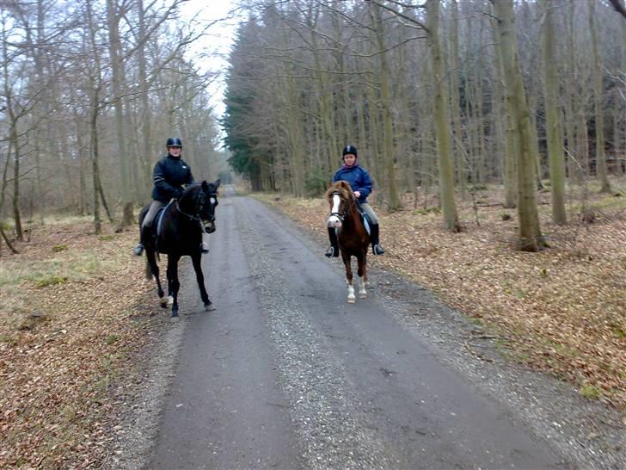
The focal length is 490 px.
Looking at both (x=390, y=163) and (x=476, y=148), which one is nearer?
(x=390, y=163)

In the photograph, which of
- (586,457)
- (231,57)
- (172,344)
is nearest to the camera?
(586,457)

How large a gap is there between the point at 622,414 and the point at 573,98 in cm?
3159

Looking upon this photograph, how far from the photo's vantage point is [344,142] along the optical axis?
35.5m

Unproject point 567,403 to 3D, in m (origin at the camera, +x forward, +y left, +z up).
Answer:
(4.79, -2.50, -1.66)

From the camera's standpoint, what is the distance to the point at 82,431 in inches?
186

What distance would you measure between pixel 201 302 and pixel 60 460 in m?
5.06

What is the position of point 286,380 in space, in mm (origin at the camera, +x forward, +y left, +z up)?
(5523, 298, -1656)

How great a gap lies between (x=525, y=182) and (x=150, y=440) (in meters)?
10.3

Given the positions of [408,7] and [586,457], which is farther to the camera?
[408,7]

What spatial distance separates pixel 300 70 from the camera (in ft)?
110

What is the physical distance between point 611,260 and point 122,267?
1240 centimetres

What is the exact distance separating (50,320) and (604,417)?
9.11 m

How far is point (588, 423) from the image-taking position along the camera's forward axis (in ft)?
14.4

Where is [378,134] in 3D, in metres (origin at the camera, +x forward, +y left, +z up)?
(30.30, -4.10, 6.24)

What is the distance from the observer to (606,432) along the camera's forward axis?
4238mm

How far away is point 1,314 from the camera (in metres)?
9.70

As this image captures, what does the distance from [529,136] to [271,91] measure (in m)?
29.8

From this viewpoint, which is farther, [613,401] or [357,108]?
[357,108]

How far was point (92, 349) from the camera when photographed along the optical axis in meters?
7.24

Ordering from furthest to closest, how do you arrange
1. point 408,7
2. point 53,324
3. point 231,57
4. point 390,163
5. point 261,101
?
1. point 261,101
2. point 231,57
3. point 390,163
4. point 408,7
5. point 53,324

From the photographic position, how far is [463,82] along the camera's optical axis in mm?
40000

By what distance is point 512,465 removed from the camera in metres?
3.77
